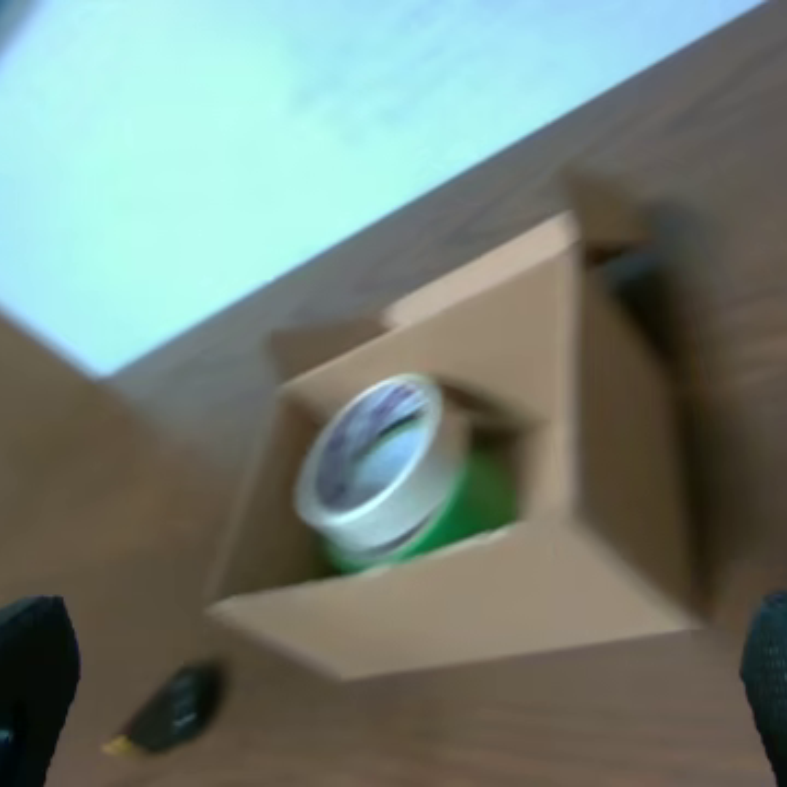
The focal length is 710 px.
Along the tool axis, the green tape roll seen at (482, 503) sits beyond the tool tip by 0.22 metres.
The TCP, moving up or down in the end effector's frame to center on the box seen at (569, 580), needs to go 0.10 metres down.
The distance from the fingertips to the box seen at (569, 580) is 0.17 metres.
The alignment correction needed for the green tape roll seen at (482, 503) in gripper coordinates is 0.04 metres to the right and 0.12 metres down.
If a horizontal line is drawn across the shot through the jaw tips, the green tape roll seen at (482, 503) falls above it.
